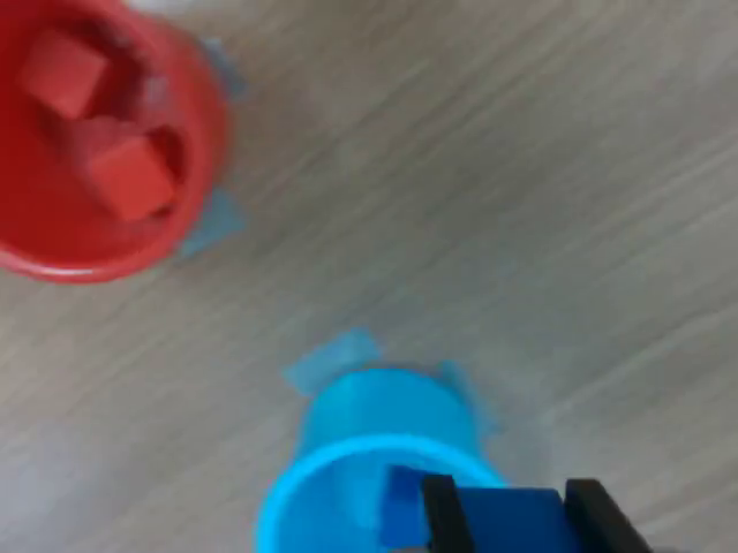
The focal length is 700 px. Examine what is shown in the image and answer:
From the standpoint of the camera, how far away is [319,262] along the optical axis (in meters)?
0.30

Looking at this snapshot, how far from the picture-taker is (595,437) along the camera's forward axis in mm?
328

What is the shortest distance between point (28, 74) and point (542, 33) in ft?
0.62

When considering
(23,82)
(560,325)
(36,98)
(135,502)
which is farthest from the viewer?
(135,502)

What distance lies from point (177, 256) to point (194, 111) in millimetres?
106

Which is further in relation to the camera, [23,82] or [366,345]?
[366,345]

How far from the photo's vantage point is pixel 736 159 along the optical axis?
285mm

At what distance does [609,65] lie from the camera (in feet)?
0.90

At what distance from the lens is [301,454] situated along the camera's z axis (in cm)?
26.5

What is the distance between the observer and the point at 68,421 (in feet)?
1.09

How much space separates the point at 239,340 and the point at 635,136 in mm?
188

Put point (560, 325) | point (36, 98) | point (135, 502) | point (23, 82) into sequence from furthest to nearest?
point (135, 502) > point (560, 325) > point (36, 98) > point (23, 82)

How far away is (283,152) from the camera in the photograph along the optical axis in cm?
28.9

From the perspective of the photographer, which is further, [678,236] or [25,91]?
[678,236]

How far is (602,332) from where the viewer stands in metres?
0.31

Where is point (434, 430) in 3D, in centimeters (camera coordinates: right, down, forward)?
(2.5, 5.6, 26.2)

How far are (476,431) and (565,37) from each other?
0.561ft

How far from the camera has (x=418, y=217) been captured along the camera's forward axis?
296 mm

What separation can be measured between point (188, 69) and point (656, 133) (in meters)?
0.18

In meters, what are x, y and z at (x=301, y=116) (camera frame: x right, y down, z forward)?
(-0.027, -0.065, 0.284)

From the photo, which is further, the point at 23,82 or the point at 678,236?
the point at 678,236

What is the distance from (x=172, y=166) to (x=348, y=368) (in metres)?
0.12

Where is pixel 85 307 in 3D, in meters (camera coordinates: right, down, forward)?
(-0.124, 0.013, 0.313)
